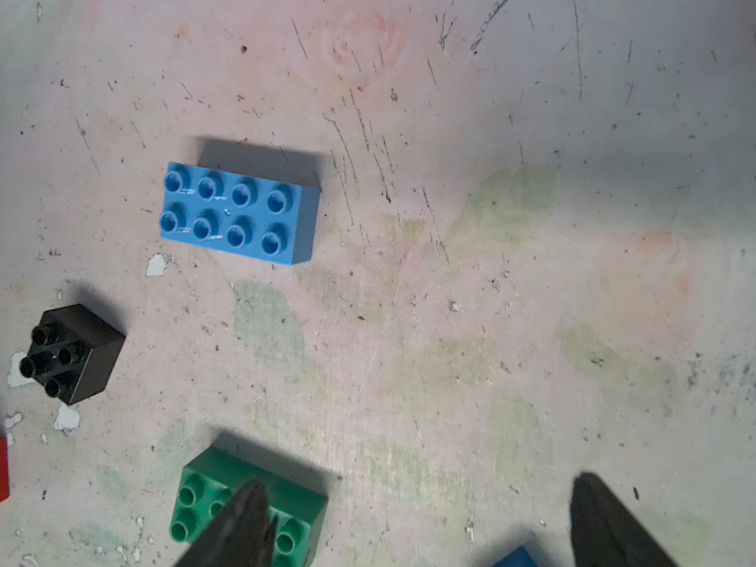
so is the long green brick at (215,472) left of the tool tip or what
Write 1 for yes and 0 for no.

1

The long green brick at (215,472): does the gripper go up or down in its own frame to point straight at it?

down

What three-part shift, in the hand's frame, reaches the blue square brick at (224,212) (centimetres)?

left by 8.1 cm, up by 0.3 cm, forward by 12.1 cm

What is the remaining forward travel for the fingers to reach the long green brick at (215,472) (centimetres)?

8.0 cm

